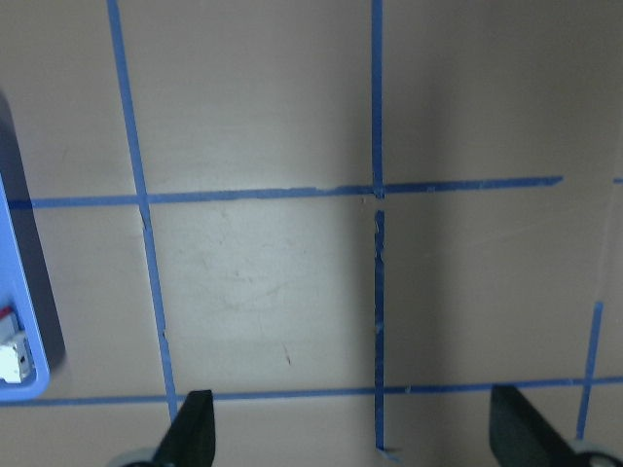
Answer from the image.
Query: Point (499, 86) is how far from the camera in inches? Round it.
Result: 17
Query: Has point (273, 413) got more than 40 inches of space between it and the camera?
Result: No.
Query: Report the point-to-point distance between point (499, 86) and point (145, 54). Use inches. Round it.
Result: 13
Query: Judging from the image, how far is point (67, 145) from point (273, 413) in inches? Round it.
Result: 14
